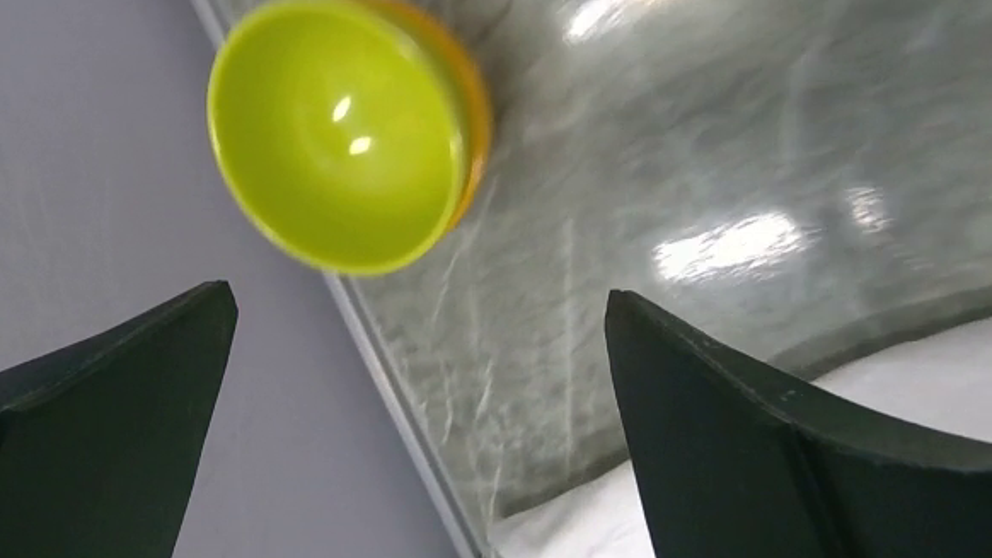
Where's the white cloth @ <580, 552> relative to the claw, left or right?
right
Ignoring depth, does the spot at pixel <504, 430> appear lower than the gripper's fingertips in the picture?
yes
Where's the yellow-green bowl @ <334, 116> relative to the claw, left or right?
left
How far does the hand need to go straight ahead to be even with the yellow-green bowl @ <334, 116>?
approximately 0.148 meters
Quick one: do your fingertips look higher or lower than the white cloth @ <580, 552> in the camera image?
higher
